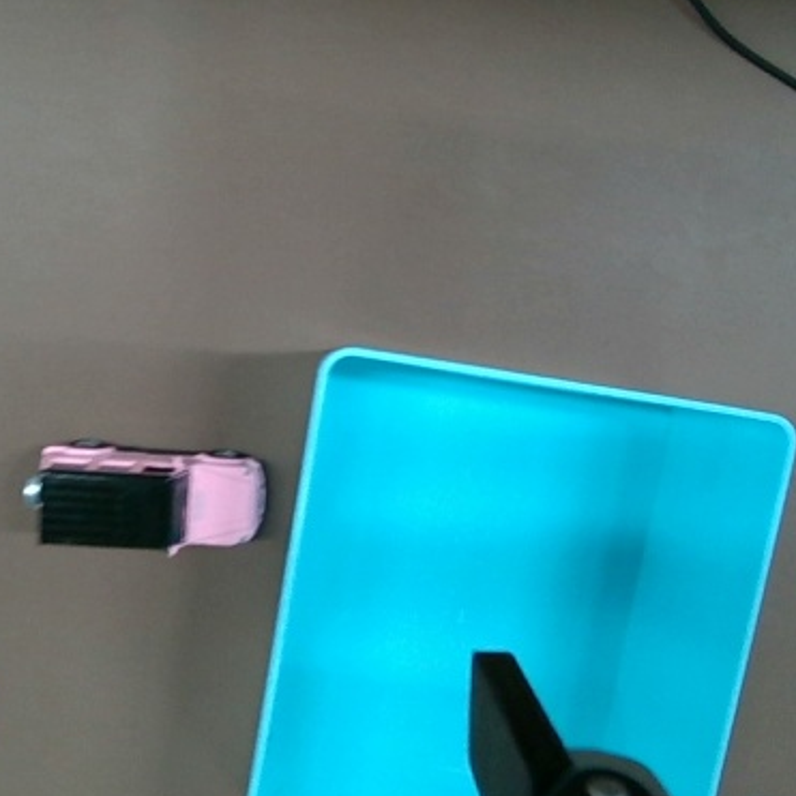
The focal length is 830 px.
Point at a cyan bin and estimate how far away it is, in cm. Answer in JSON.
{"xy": [541, 556], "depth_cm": 51.4}
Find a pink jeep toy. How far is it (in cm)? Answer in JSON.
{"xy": [151, 505], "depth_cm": 44.5}
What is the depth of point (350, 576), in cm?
51.0
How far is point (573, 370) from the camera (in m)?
0.503
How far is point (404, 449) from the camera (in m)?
0.503
